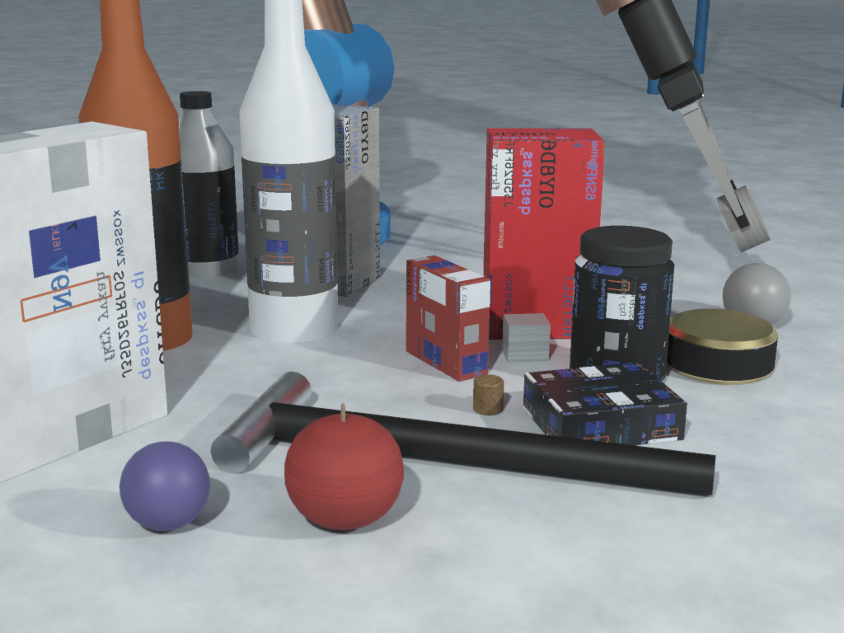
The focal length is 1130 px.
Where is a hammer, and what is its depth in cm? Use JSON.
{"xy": [466, 444], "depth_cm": 71.2}
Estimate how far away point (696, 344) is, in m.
0.85
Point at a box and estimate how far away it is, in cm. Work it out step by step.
Pixel: (605, 405)
Edges: (527, 413), (682, 399)
Apparent size = √((682 − 527)² + (413 − 399)²) = 156 px
Physical size ≈ 10.7 cm
Depth = focal length × physical size ÷ apparent size = 1130 × 10.7 ÷ 156 = 77.5 cm
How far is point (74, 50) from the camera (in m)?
3.02
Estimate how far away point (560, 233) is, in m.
0.92
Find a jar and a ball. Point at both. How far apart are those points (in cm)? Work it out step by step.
Jar: pixel (622, 298), depth ≈ 80.8 cm
Ball: pixel (164, 485), depth ≈ 61.9 cm
Gap in the image plane ≈ 30.4 cm
Depth gap = 80.8 − 61.9 = 18.9 cm
Distance = √(gap in the image plane² + depth gap²) = √(30.4² + 18.9²) = 35.8 cm
